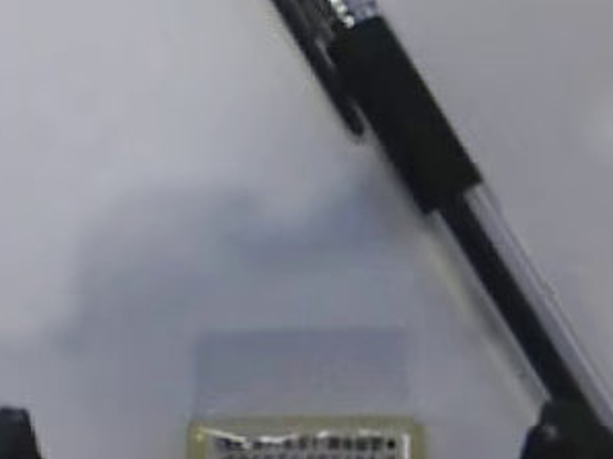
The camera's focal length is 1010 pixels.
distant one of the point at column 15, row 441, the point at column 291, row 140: the point at column 291, row 140
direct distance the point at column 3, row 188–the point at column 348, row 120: 0.054 metres
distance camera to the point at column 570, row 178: 0.155 metres
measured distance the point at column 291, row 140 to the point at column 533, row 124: 0.038 metres
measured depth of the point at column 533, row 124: 0.157 metres
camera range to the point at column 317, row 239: 0.153 metres
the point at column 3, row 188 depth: 0.154 metres
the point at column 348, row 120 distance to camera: 0.155 metres
